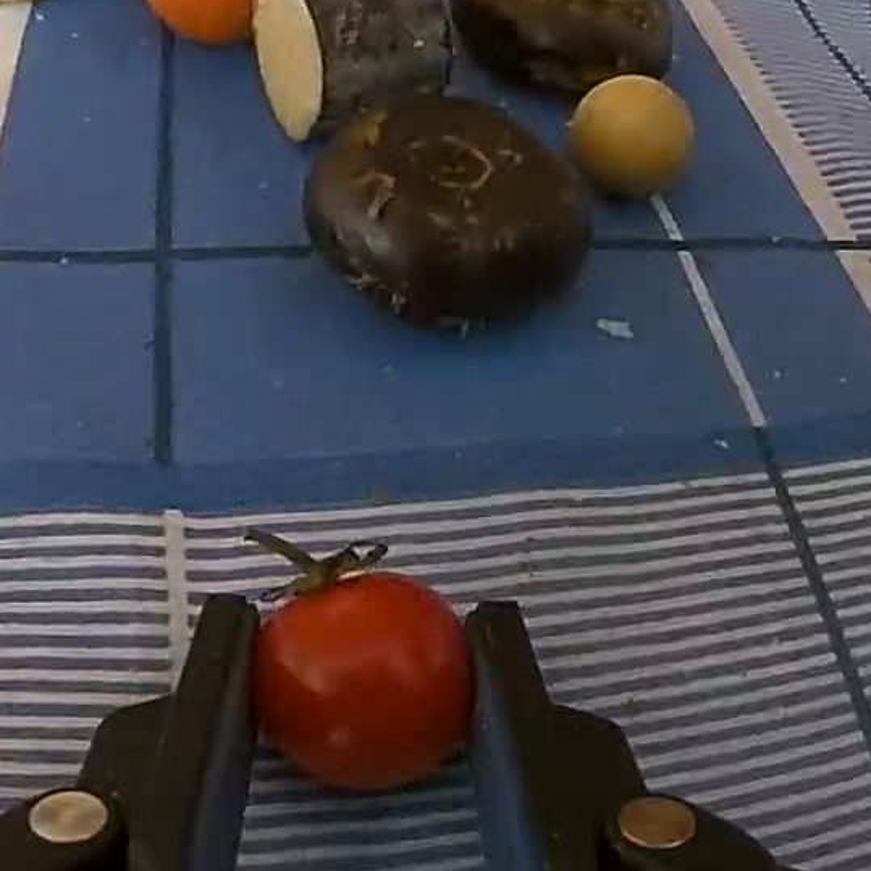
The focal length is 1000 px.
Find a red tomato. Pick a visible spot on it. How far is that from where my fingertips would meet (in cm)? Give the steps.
Where the fingertips would meet: pixel (353, 628), depth ≈ 13.1 cm
Red tomato: pixel (357, 661), depth ≈ 10.5 cm
Ahead = object depth - fingertip depth = 10.5 - 13.1 = -2.6 cm
Right of the fingertips ≈ 0.1 cm
Down from the fingertips ≈ -0.3 cm
Distance = sqrt(ahead^2 + right^2 + down^2) = sqrt((-2.6)^2 + 0.1^2 + (-0.3)^2) = 2.6 cm
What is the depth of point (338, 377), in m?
0.154
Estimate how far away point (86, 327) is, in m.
0.155
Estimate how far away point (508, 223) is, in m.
0.151
